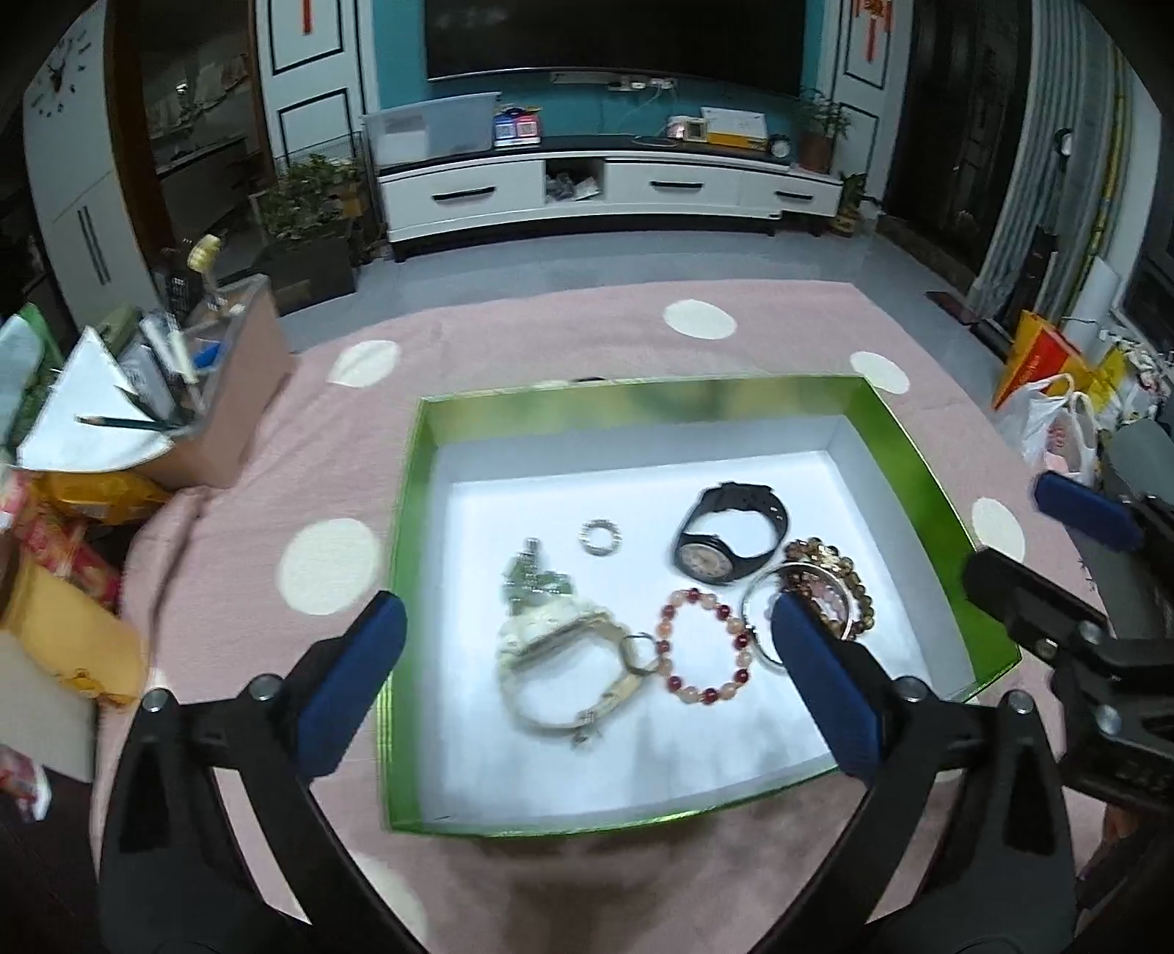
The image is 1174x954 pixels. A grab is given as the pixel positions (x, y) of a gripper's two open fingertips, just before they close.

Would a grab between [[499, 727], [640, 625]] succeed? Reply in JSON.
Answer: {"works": true}

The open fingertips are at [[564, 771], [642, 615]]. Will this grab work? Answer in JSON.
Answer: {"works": false, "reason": "blocked"}

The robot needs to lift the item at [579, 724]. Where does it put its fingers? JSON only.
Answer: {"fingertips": [[487, 673], [677, 672]]}

